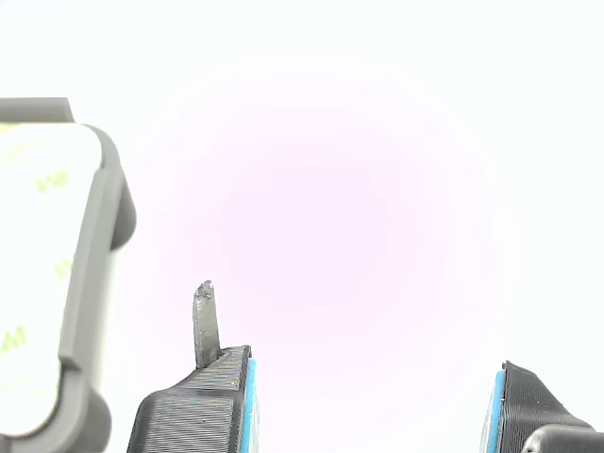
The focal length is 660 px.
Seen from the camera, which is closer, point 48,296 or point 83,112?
point 48,296

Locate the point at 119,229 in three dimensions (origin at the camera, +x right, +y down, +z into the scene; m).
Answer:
(-0.103, -0.006, 0.335)

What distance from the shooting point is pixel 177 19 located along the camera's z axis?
0.41 metres

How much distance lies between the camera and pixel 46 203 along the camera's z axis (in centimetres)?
29.3

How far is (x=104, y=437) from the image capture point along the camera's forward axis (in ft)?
0.94

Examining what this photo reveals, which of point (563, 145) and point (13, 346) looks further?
point (563, 145)

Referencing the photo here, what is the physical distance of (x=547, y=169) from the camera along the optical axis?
0.36 m

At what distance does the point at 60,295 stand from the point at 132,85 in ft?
0.55

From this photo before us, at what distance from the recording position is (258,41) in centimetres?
40.2

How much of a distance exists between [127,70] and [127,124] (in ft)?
0.15

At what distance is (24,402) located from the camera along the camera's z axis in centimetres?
23.9

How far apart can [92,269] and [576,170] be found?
0.28 meters

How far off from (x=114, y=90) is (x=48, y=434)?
0.745 ft

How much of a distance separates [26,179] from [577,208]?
30.2 cm

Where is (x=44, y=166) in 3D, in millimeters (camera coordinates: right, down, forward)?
(-136, -38, 304)

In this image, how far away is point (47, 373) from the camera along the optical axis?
9.75 inches

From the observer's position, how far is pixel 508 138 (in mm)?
367

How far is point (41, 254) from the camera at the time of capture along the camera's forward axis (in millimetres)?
279

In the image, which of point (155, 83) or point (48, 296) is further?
point (155, 83)

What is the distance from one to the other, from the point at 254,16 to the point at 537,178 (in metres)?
0.21

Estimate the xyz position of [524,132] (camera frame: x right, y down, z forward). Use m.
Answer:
(0.128, -0.066, 0.371)
